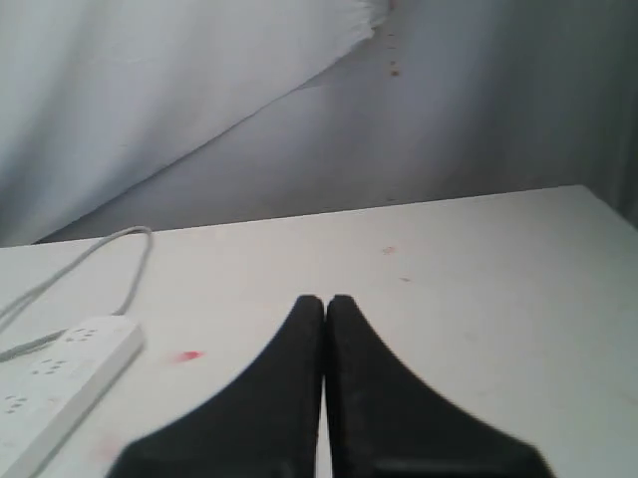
(1) How much should the hand move in the plane at right angles to the fingers to point right at the power strip at (60,382)? (Unit: centimetres)
Solution: Shift it 20.8cm left and 19.2cm down.
(2) From the camera, how far is the power strip at (60,382)? (Unit: centimetres)
Solution: About 40.3cm from the camera.
